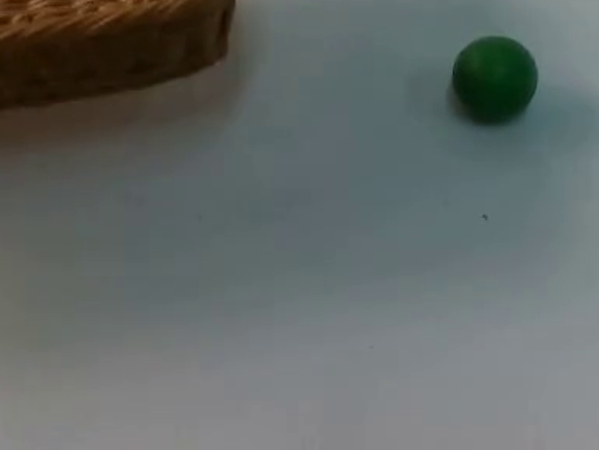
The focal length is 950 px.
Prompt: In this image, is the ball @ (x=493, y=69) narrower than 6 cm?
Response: yes

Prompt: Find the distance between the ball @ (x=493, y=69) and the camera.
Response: The distance between the lens and the ball @ (x=493, y=69) is 47.8 cm.

